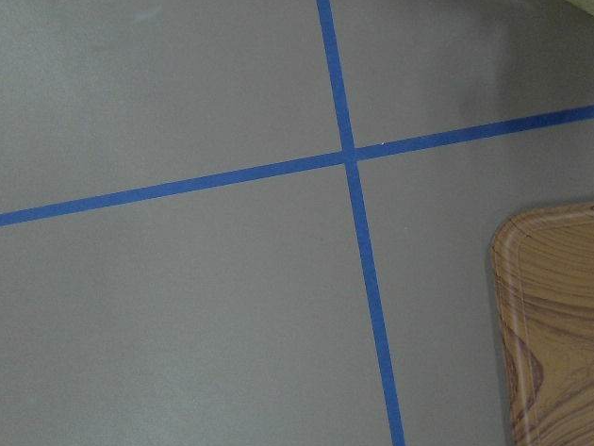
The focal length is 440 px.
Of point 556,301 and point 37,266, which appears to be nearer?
point 556,301

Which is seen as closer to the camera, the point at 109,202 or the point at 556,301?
the point at 556,301

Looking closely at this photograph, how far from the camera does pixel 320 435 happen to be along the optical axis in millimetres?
356

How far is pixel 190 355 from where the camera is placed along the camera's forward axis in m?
0.366

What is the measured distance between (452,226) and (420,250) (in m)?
0.031

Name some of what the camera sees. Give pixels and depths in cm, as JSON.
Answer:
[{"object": "board", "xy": [553, 325], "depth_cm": 32.2}]

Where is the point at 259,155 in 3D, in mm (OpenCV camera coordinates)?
(-30, -55, 354)

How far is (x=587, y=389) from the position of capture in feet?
1.058

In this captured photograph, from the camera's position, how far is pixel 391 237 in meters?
0.346

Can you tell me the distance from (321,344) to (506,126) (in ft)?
0.734

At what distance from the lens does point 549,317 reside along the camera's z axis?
0.323 metres

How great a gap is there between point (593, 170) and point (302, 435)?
1.013ft

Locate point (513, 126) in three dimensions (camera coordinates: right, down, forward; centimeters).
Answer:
(16.6, -7.4, 33.5)

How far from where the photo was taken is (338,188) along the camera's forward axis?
34.9 centimetres

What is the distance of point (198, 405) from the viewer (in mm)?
366

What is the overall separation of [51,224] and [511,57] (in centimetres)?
39.5

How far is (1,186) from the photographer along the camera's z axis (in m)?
0.376
